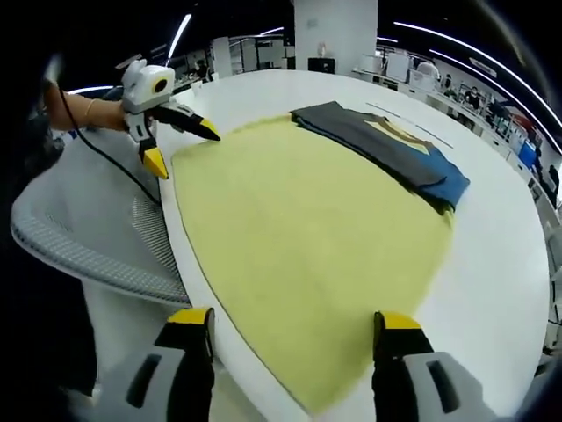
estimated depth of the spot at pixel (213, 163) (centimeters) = 24
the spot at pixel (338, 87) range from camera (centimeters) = 60
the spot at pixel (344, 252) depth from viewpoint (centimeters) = 15
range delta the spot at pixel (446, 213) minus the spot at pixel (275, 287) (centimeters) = 4
